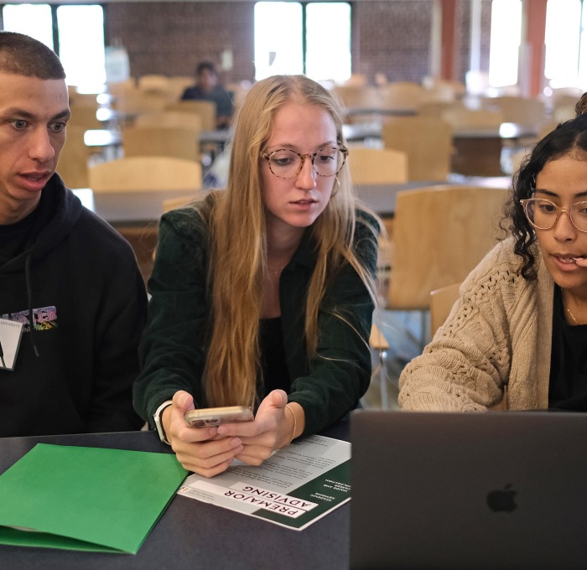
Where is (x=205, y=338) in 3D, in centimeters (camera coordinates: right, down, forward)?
(-18, 11, 166)

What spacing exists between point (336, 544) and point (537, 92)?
12936 millimetres

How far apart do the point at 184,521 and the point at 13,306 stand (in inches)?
28.7

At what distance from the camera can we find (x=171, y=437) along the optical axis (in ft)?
4.05

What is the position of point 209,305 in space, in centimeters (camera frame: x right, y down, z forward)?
(-18, 4, 167)

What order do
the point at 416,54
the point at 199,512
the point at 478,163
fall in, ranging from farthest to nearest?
the point at 416,54
the point at 478,163
the point at 199,512

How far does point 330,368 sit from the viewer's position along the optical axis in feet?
5.06

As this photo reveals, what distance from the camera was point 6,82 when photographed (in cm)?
148

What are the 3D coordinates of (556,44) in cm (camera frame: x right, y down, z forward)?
(438, -402, 1334)

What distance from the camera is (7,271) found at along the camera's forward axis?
1.57m

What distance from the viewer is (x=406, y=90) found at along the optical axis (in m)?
10.7

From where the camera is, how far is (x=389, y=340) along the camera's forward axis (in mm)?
4105

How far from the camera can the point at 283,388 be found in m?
1.79

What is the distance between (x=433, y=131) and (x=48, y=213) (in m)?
4.30

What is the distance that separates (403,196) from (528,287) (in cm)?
138

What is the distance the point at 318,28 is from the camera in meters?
14.6

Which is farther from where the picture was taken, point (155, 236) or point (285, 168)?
point (155, 236)

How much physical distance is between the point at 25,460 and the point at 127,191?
88.8 inches

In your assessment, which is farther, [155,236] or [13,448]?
[155,236]

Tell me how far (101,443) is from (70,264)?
509mm

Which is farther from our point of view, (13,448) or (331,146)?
(331,146)

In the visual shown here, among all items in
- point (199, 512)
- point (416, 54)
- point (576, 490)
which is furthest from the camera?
point (416, 54)

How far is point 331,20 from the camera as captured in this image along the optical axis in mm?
14602
